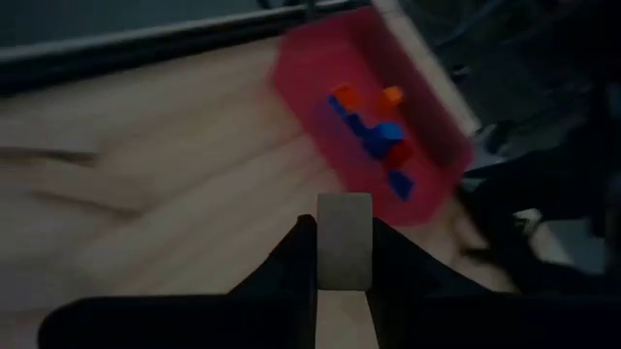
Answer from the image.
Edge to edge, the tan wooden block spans 1.5 cm.
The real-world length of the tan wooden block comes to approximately 2.6 cm.
